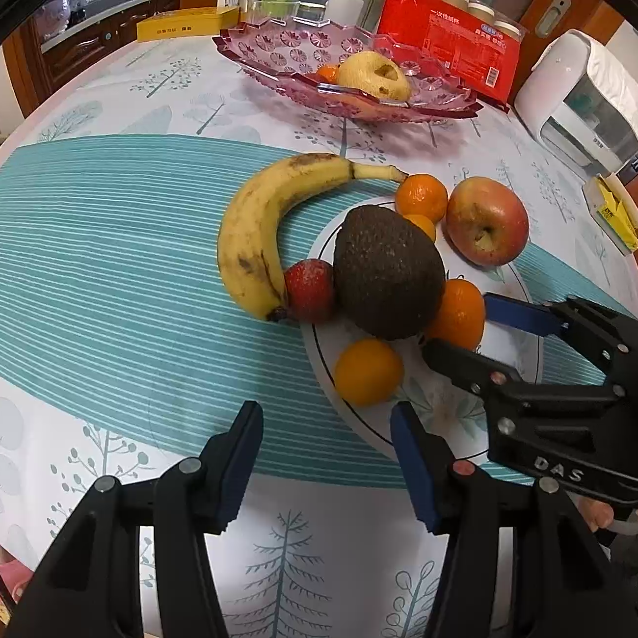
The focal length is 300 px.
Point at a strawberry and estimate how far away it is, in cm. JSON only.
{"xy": [309, 280], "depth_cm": 14.1}
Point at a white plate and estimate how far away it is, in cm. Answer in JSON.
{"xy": [448, 411], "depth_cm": 17.1}
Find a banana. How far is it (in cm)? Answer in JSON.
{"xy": [249, 262], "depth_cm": 13.8}
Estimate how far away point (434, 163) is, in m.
0.25
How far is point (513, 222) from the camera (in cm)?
16.4
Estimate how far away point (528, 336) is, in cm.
20.7
